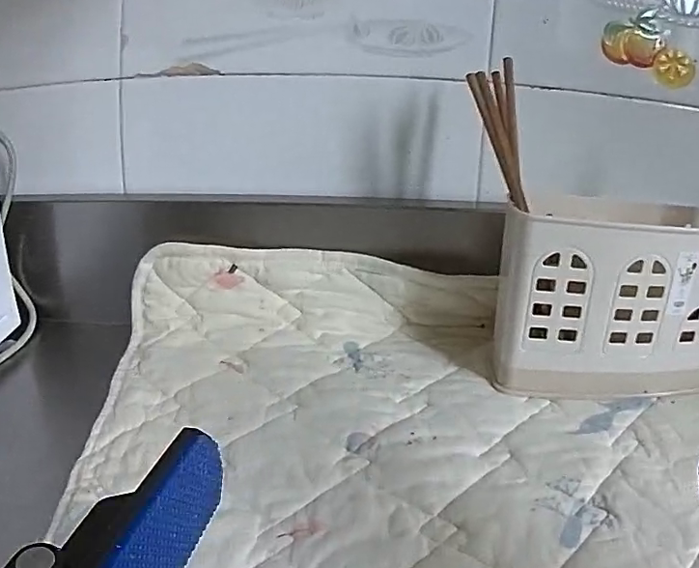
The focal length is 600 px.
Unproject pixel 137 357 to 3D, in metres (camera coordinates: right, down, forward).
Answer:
(-0.181, 0.062, 0.479)

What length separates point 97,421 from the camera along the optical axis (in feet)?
1.30

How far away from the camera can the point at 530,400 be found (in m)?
0.43

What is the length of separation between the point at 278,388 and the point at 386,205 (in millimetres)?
180

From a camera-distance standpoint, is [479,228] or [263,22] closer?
[263,22]

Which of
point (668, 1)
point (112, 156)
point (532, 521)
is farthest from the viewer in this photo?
point (112, 156)

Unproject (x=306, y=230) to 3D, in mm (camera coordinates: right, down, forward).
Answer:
(-37, -46, 513)

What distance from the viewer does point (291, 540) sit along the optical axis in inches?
11.93

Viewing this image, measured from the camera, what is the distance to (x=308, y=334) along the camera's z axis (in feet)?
1.68

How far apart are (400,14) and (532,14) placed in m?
0.11

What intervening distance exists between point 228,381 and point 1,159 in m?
0.34

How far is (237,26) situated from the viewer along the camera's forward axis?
0.47 meters

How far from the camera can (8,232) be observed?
1.759 ft

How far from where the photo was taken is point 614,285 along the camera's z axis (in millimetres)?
392

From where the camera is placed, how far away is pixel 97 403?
437 mm

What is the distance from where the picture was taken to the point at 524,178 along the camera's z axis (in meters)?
0.51

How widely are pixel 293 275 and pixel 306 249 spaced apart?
1.00 inches

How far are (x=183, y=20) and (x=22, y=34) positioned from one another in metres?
0.17

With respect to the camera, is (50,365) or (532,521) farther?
(50,365)

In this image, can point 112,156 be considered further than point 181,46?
Yes

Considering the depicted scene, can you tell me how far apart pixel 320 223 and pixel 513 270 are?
179 mm

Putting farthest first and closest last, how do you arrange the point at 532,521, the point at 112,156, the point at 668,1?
1. the point at 112,156
2. the point at 668,1
3. the point at 532,521

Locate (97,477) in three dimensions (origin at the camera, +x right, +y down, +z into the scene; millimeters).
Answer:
(-165, 121, 342)
